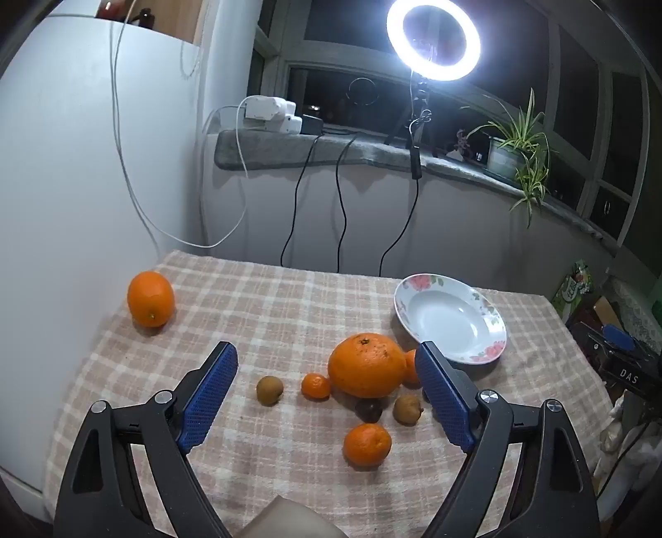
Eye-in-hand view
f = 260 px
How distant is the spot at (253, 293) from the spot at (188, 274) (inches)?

4.6 inches.

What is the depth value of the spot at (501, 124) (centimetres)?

95.8 centimetres.

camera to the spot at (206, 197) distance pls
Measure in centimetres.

50.9 centimetres.

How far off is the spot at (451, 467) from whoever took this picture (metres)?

0.167 metres.

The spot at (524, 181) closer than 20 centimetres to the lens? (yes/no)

No.

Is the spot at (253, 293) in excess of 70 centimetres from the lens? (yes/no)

No.

